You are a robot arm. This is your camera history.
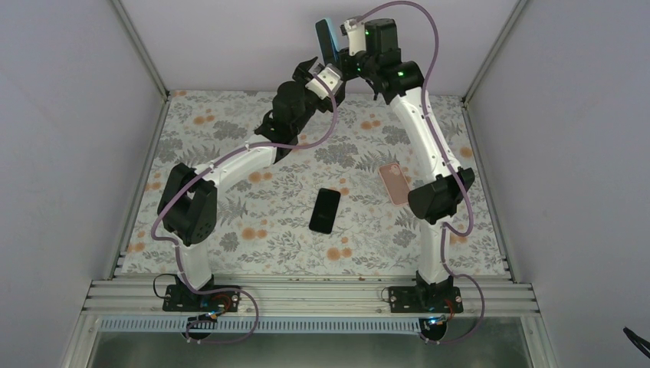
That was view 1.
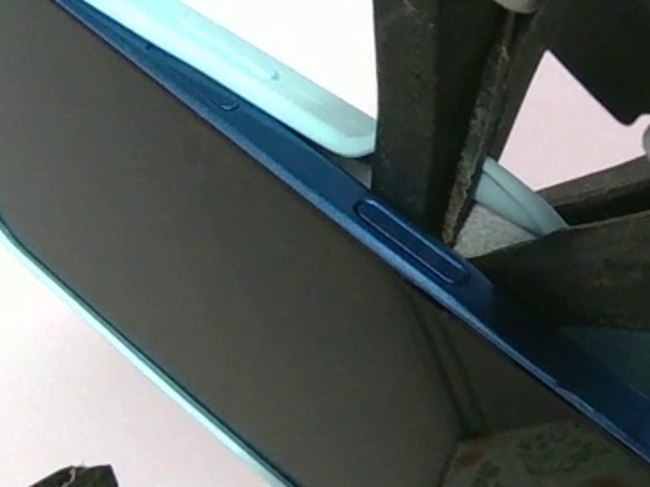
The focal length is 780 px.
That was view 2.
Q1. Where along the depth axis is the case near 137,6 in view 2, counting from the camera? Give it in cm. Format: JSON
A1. {"value_cm": 11.8}

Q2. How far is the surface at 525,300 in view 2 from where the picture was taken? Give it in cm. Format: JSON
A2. {"value_cm": 9.8}

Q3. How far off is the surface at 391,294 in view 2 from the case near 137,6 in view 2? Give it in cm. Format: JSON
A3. {"value_cm": 5.6}

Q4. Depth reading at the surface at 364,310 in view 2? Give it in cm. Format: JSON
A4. {"value_cm": 11.3}

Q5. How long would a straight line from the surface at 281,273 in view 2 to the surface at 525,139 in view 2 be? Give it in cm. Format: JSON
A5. {"value_cm": 30.1}

